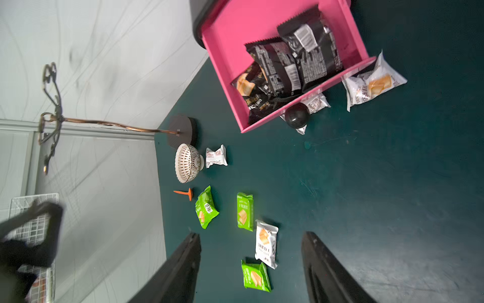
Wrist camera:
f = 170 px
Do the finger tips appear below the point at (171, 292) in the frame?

No.

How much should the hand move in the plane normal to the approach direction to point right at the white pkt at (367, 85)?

Right: 16.4 cm, up: 5.6 cm.

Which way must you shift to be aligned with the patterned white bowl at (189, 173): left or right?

Left.

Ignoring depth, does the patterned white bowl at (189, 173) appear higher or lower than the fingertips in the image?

Higher.

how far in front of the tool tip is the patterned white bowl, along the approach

35.5 cm.

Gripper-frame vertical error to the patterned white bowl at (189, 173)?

Down: 19.6 cm.

